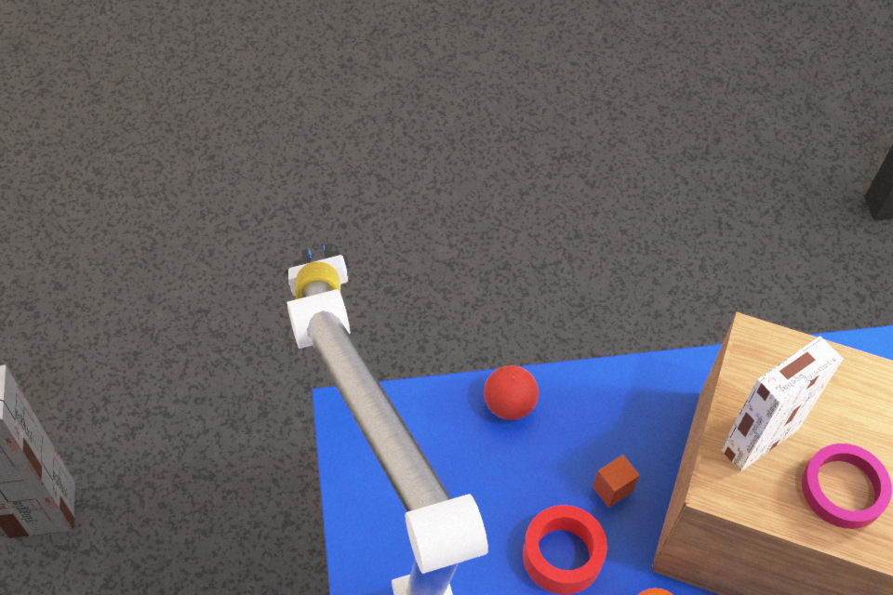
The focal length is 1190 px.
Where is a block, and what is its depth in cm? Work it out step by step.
Location: (616, 481)
Edge pixels: (597, 493), (634, 468)
Size in pixels = √((634 − 597)² + (493 − 468)²) = 45 px
Actual size ≈ 6.4 cm
Depth = focal length × actual size / size in pixels = 1190 × 6.4 / 45 = 169.2 cm
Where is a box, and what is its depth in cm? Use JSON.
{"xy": [780, 403], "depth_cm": 131.9}
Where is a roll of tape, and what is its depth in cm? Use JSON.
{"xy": [861, 463], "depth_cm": 147.1}
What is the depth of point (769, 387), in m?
1.327
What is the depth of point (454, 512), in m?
1.146
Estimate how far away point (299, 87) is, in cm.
316.0
